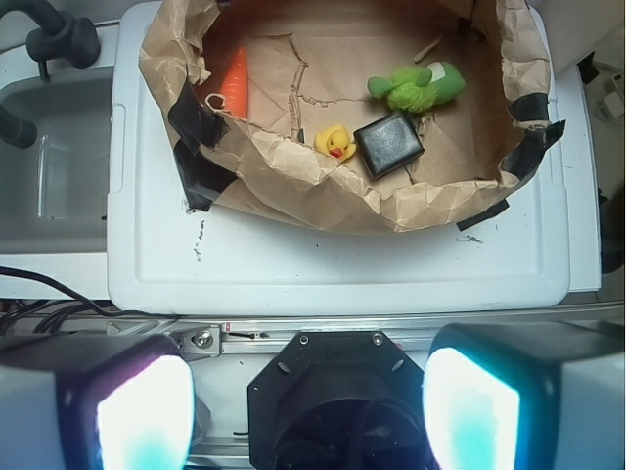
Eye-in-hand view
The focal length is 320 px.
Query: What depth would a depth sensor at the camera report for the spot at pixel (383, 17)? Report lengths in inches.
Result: 11.1 in
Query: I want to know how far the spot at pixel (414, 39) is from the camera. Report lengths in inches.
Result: 11.2 in
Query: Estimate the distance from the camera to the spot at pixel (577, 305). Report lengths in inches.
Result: 11.1 in
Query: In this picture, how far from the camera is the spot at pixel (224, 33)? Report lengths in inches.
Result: 10.7 in
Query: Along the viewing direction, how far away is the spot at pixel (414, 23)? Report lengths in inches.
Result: 11.1 in
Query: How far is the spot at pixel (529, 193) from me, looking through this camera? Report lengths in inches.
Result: 11.3 in
